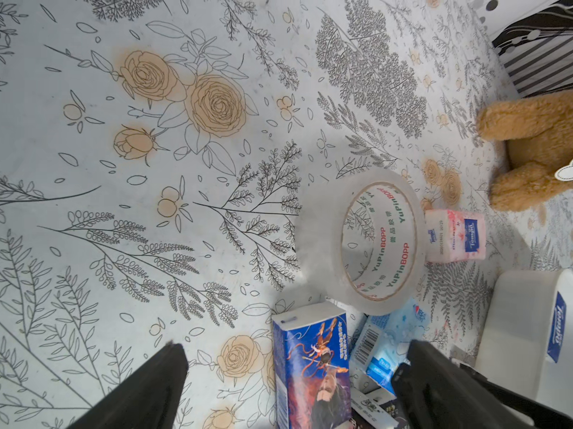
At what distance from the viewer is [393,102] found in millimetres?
246

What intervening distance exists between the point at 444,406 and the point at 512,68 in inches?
20.30

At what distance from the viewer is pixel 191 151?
15.6 cm

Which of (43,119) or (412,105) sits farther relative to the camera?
(412,105)

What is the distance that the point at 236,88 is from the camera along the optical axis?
0.559 ft

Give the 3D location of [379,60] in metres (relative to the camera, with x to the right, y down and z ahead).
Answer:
(0.092, -0.143, 0.238)

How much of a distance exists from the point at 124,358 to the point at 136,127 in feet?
0.403

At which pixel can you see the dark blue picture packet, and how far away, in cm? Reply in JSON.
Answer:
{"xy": [312, 371], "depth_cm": 15.8}

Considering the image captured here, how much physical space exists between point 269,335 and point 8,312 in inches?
5.46

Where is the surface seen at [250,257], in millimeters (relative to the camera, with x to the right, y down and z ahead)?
(-25, 28, 172)

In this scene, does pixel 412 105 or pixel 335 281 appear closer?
pixel 335 281

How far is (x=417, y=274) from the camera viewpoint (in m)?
0.188

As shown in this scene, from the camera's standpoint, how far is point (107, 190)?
5.34 inches

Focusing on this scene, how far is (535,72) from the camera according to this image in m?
0.365

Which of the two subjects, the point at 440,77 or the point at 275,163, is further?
the point at 440,77

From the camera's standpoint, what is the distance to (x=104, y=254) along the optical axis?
0.134m

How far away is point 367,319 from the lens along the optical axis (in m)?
0.222

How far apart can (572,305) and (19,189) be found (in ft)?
1.883
